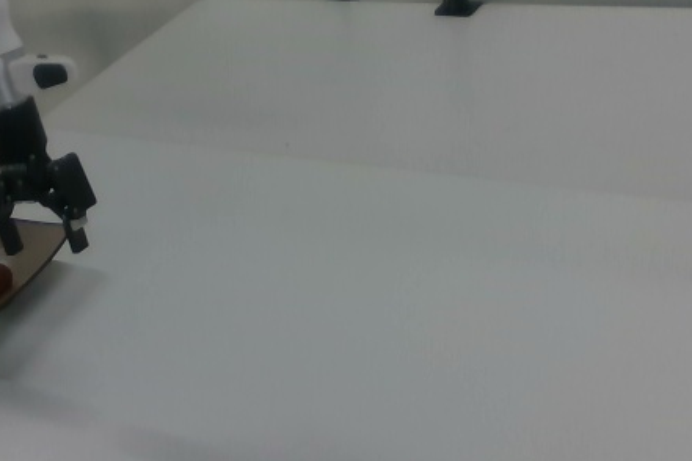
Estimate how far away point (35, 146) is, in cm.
96.1
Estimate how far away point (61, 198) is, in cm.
98.8
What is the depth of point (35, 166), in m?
0.964
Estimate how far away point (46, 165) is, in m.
0.965
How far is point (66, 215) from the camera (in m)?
0.971
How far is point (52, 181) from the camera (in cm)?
98.7
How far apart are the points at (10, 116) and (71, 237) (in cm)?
13.8
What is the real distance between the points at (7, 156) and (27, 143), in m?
0.024
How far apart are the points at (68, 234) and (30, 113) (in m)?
0.129
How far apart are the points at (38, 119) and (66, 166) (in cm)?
6.2
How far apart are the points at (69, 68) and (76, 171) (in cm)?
10.4
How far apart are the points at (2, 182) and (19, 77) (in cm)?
11.8
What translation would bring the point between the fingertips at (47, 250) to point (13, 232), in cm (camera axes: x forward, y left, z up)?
1.7, 4.1, 1.8
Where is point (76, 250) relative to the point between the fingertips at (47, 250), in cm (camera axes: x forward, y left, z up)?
-3.5, -3.7, 0.2
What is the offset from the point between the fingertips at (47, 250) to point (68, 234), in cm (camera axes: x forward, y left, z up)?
-4.0, -3.0, 1.8
